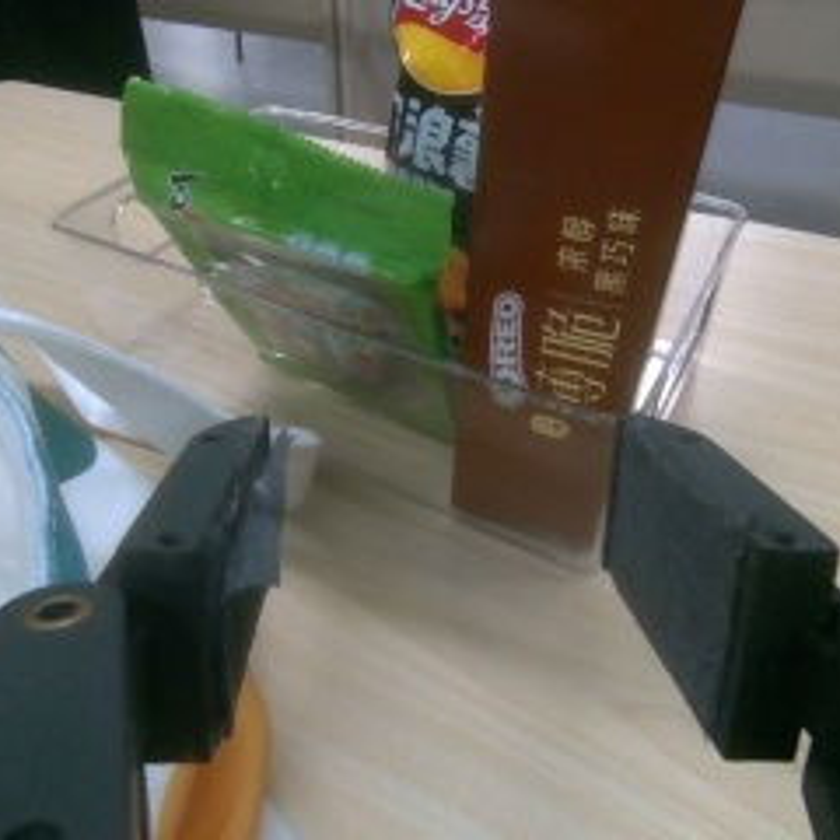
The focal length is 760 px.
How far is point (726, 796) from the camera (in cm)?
21.8
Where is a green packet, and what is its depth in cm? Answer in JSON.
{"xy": [309, 236], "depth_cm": 21.6}
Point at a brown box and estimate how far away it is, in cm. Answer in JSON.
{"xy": [603, 78], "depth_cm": 16.9}
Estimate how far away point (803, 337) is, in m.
0.38
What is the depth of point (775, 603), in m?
0.07
